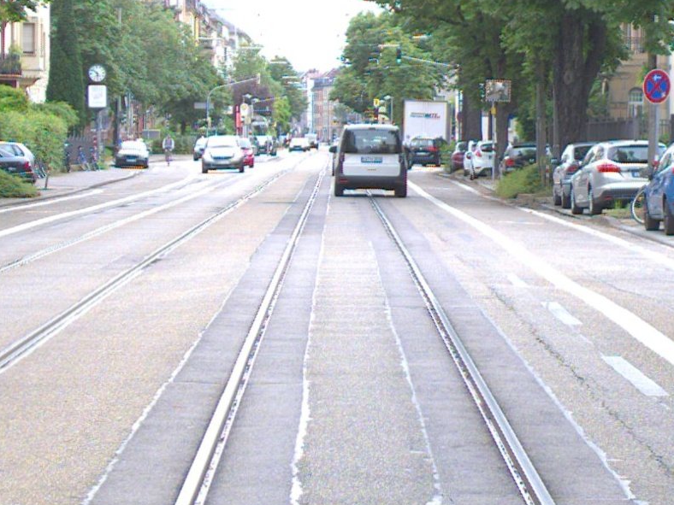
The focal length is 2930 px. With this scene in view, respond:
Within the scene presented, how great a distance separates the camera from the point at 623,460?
13863 millimetres

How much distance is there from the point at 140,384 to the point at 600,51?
54081 mm

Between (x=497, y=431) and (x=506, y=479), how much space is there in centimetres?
203

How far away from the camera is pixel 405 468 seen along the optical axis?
1342 centimetres

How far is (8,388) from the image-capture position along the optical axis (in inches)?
697

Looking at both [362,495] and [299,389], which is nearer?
[362,495]

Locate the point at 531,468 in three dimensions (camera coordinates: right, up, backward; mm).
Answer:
(908, -1001, -13686)

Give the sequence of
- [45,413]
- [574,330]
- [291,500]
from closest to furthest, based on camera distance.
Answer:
[291,500], [45,413], [574,330]

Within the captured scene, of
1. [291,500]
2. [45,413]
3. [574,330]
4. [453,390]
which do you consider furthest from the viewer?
[574,330]

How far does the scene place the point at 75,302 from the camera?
25836 millimetres

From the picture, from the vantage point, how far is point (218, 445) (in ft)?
47.8

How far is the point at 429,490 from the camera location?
1270 centimetres

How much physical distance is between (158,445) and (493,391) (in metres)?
3.58

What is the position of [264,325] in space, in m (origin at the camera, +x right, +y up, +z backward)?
(-0.57, -0.57, -23.24)

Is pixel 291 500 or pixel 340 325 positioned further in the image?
pixel 340 325

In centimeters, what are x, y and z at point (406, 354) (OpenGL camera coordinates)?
(47, -69, -1998)

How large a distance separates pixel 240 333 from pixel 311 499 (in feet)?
32.9

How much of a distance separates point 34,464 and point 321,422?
2.37 meters

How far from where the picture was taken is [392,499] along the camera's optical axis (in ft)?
40.4

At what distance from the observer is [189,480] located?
42.4ft

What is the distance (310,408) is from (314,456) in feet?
7.87

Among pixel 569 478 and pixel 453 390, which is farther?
pixel 453 390

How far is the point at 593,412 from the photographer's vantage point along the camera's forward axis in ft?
53.0
